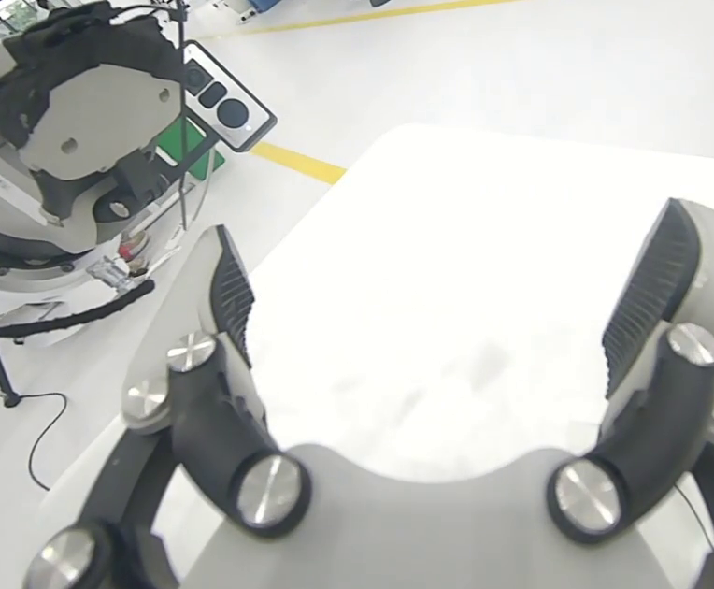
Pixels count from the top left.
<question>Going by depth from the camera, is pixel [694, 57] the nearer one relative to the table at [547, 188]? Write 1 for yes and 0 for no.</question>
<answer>0</answer>
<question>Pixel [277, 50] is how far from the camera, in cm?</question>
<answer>344.6</answer>
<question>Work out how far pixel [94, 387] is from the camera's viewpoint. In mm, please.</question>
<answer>1953</answer>
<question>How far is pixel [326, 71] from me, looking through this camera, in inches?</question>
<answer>103.9</answer>
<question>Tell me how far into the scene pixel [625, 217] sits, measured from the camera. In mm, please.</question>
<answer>299</answer>
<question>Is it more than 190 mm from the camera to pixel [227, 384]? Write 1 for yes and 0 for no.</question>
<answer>0</answer>
